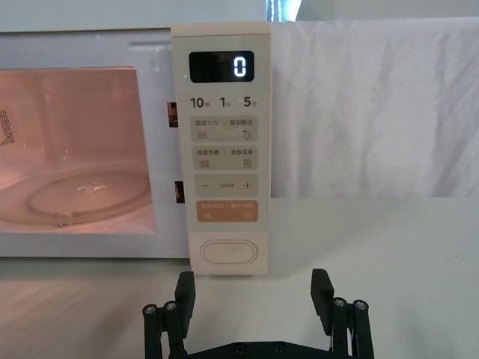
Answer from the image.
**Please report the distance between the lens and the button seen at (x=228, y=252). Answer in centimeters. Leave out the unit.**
30

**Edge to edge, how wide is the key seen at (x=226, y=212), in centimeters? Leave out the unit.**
2

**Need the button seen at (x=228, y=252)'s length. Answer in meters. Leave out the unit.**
0.06

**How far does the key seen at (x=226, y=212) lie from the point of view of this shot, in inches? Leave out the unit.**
11

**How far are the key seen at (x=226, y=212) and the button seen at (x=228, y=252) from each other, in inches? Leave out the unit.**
2

